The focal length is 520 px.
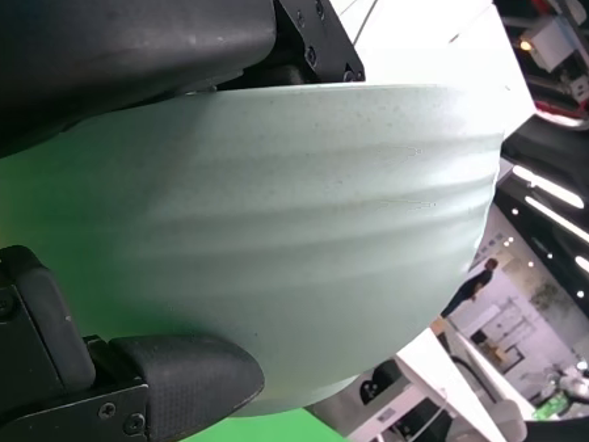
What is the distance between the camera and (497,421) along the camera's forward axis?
198.6 cm

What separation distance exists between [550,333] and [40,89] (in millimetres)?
6419

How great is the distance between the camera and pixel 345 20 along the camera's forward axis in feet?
6.52

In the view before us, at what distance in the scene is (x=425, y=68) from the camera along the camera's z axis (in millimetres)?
2123

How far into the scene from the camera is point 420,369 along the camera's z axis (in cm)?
129.2

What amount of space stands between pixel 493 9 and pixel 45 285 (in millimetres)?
2351

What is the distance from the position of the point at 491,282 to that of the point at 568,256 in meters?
0.89

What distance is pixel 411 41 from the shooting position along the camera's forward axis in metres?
2.05

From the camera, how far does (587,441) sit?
200.0 cm

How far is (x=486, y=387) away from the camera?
7.793 ft

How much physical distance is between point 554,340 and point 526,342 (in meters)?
0.29

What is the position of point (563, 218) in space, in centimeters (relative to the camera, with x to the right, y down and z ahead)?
(295.3, -3.1, 563.1)

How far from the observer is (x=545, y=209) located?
5682mm

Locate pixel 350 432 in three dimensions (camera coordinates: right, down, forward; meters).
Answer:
(0.145, 0.542, 1.340)

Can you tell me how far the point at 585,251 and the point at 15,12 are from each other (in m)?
6.43

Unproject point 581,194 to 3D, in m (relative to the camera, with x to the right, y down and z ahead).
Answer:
(3.134, -0.288, 5.577)

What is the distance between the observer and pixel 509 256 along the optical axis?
18.814 ft
